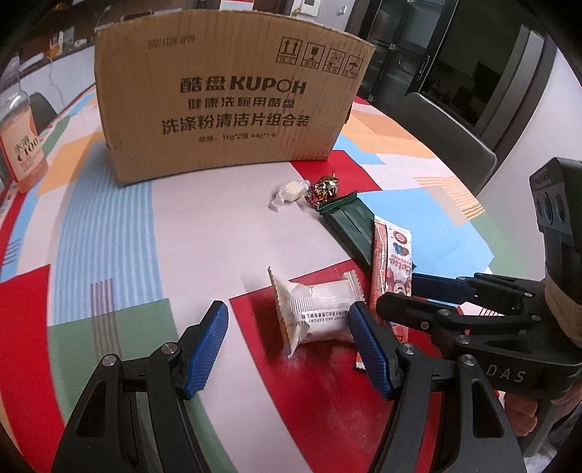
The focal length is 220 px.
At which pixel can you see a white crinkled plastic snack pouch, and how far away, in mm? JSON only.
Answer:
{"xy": [315, 314], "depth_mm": 109}

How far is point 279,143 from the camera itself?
203mm

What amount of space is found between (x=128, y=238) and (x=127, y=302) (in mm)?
52

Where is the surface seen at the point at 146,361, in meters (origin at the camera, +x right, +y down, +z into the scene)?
(-0.057, 0.046, 0.069)

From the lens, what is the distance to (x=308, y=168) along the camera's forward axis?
0.234 m

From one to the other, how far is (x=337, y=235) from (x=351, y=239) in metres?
0.015

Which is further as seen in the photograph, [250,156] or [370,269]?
[250,156]

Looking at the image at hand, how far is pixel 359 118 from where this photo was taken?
0.405 metres

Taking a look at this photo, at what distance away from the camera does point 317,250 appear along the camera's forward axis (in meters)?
0.171

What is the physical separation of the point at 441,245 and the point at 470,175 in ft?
1.352

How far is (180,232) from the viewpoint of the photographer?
0.501 feet

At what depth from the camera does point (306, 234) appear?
0.178m

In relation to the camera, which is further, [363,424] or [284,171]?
[284,171]

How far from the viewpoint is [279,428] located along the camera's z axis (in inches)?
3.71

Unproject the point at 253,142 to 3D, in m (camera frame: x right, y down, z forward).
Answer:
(-0.033, -0.098, 0.191)

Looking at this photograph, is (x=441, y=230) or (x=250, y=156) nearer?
(x=250, y=156)

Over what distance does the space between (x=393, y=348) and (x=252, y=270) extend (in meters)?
0.102

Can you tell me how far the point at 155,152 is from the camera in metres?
0.153
